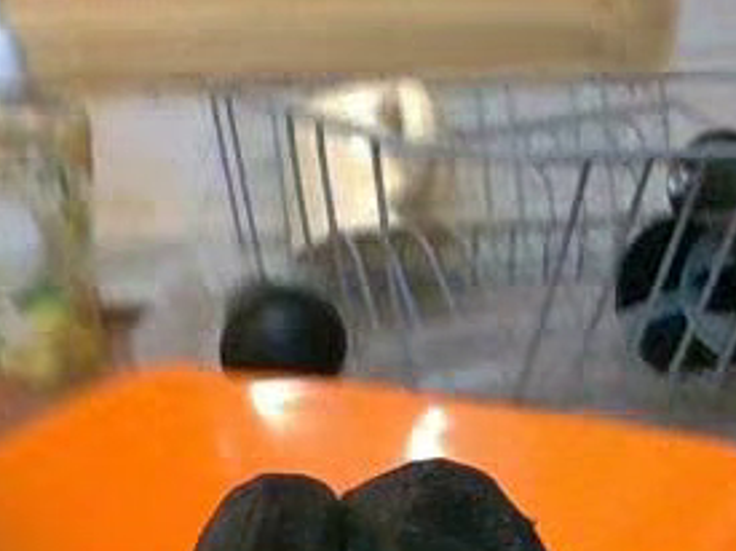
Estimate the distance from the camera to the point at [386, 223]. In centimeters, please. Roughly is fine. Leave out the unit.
50

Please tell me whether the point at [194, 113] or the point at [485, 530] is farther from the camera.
point at [194, 113]

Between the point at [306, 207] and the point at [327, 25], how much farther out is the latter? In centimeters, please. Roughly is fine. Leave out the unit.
11

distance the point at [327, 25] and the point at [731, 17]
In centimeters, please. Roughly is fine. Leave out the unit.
26

